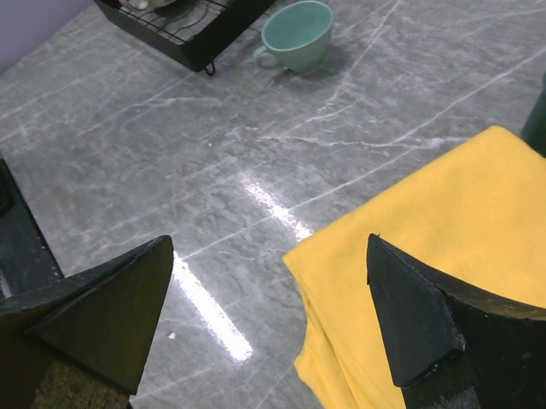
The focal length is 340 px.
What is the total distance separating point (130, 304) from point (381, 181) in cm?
31.8

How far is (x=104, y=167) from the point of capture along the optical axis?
49.5 centimetres

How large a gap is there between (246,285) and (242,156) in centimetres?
16.8

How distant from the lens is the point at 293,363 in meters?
0.320

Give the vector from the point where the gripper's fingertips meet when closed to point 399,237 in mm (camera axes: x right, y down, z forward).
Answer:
(119, 14, 168)

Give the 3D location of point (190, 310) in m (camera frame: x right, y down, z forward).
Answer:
(-0.098, 0.119, 0.369)

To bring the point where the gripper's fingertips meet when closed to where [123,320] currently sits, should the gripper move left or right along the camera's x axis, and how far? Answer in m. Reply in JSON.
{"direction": "left", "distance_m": 0.043}

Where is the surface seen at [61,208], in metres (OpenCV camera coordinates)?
(-0.316, 0.008, 0.482)

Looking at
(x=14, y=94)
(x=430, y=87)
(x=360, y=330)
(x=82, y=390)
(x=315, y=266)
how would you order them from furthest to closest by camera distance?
(x=14, y=94) > (x=430, y=87) > (x=315, y=266) > (x=360, y=330) > (x=82, y=390)

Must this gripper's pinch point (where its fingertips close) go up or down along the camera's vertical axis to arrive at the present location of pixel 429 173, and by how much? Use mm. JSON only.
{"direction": "up", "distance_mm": 48}

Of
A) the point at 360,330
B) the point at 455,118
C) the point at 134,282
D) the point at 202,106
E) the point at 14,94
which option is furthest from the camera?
the point at 14,94

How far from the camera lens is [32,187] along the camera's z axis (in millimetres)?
518

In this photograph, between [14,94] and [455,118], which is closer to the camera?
[455,118]

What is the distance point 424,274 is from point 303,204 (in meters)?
0.293

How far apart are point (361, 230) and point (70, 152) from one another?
471 mm

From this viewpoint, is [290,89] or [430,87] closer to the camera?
[430,87]

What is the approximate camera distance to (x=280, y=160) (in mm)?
421

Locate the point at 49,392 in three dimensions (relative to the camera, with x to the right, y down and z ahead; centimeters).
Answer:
(-5.1, 4.2, 7.3)

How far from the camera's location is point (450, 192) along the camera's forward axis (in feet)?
1.043

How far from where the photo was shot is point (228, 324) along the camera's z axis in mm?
352

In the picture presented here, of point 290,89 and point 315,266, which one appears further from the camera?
point 290,89

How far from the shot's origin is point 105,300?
0.305 ft

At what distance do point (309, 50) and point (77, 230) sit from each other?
392 mm

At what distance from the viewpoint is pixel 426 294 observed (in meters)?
0.086

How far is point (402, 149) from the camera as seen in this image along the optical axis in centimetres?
38.6

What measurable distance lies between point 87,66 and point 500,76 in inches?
26.23

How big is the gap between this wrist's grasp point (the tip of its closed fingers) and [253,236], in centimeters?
24.0
